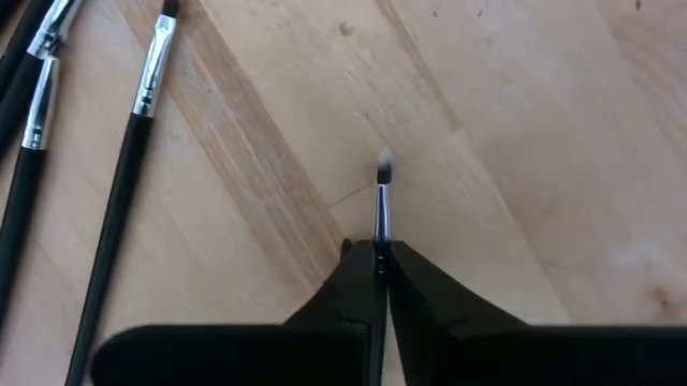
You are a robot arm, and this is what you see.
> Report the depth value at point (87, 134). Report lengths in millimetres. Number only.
87
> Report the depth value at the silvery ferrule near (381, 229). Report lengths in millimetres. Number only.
86
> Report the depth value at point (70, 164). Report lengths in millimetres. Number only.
88
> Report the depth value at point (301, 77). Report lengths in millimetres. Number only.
82
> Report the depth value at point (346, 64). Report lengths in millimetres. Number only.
81
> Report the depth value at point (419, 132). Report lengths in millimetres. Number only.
82
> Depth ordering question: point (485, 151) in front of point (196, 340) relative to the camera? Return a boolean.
False
